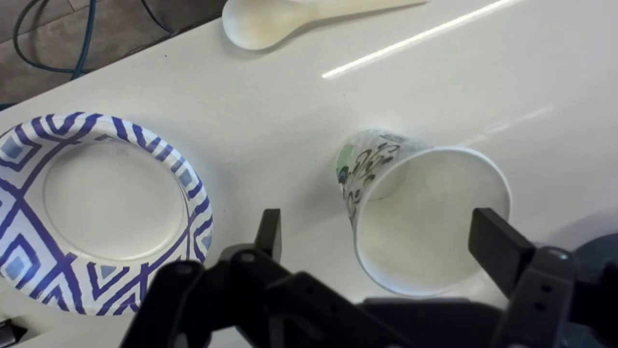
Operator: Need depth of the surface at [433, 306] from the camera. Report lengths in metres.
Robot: 0.095 metres
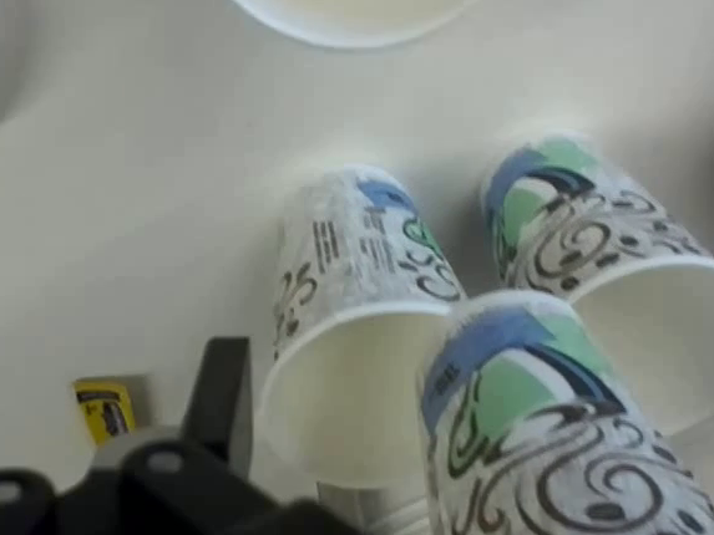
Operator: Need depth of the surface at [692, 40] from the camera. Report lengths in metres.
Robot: 0.382 metres
